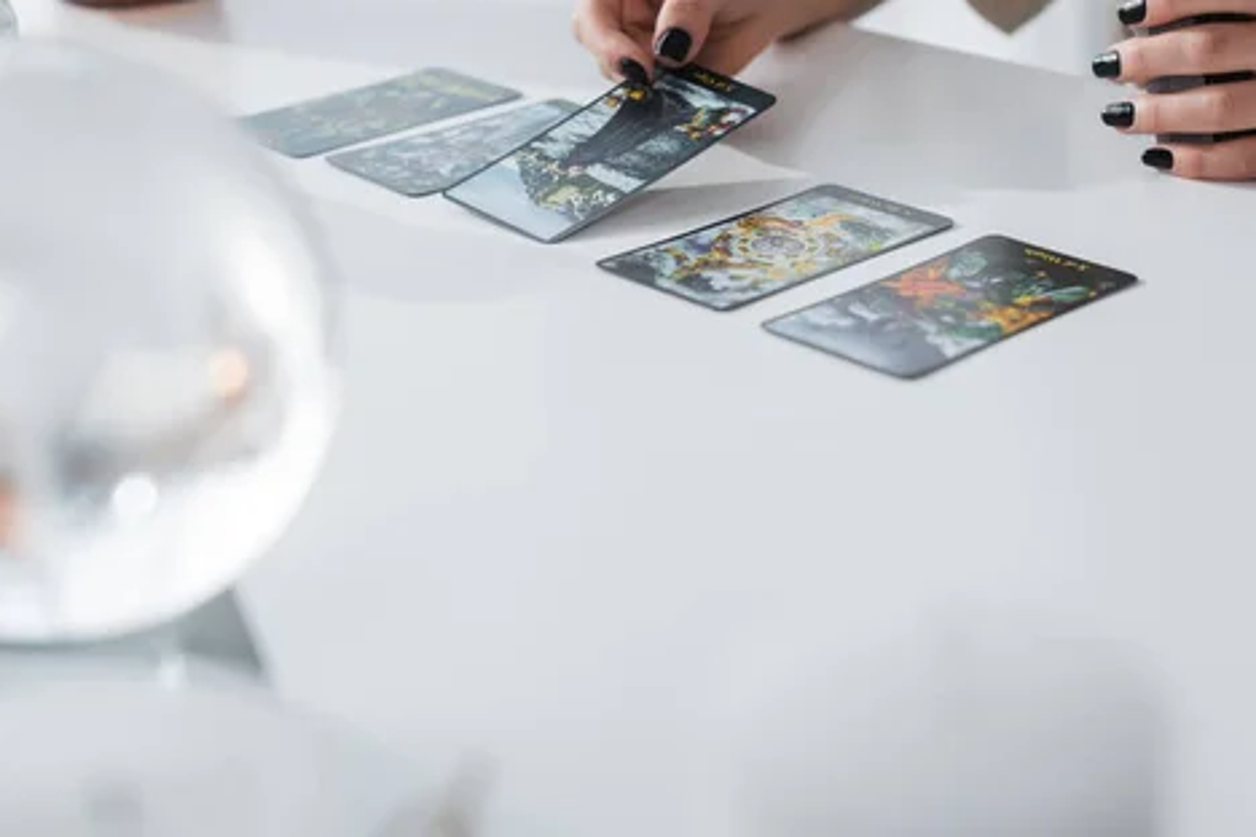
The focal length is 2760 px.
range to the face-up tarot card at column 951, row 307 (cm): 96.8
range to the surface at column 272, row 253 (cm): 73.4
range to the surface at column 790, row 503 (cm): 85.9
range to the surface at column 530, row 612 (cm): 81.5
